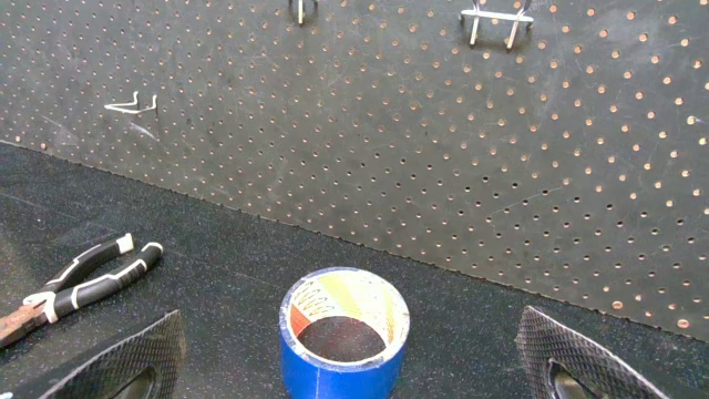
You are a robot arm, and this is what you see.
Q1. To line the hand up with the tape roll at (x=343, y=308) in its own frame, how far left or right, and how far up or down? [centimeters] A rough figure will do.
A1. 1cm to the left, 15cm down

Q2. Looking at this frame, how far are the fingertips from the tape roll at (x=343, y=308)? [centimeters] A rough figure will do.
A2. 21cm

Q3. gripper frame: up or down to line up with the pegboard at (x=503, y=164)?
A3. down

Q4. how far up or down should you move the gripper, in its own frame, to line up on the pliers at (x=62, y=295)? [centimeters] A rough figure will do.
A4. 12cm down

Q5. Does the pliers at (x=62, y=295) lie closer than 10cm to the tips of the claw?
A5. nope

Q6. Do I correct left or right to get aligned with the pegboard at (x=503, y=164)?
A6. right

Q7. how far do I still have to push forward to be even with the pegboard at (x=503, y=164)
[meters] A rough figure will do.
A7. 0.23m

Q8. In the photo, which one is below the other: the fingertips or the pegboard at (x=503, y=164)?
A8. the fingertips

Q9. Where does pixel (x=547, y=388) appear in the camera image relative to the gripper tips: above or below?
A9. below

